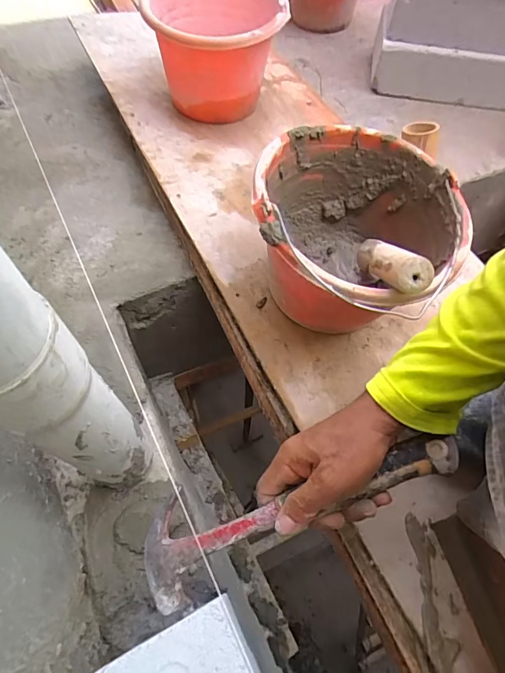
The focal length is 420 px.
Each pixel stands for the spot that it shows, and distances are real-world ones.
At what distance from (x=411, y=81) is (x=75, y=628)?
1.106 m

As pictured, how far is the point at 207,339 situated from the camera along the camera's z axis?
0.906m

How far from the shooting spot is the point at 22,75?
1.074m

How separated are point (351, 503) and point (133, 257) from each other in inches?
20.86

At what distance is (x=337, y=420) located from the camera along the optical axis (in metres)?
0.341

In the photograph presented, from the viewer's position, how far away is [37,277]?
0.669 metres

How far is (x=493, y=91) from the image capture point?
0.893m

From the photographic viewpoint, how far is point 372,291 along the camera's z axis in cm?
38.2

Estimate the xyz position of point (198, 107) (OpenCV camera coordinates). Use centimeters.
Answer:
(-9.6, -40.4, 73.5)

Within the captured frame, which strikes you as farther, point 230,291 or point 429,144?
point 429,144

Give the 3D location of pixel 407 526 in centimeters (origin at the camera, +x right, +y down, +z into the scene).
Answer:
(15.6, 19.1, 42.0)

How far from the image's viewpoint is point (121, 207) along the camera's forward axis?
768mm

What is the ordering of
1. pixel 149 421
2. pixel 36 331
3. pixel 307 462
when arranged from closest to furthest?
1. pixel 36 331
2. pixel 307 462
3. pixel 149 421

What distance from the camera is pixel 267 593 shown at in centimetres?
81.2

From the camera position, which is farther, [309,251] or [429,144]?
[429,144]

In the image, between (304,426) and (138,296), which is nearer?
(304,426)

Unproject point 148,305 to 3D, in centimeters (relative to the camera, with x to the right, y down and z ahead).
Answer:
(-17.2, -5.0, 68.9)

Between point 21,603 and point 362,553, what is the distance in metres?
0.310

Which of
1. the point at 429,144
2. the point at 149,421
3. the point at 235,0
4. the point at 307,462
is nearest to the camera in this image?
the point at 307,462

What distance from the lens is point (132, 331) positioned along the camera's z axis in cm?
73.4

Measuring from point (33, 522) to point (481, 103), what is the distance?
1119 mm

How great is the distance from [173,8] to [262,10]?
166mm
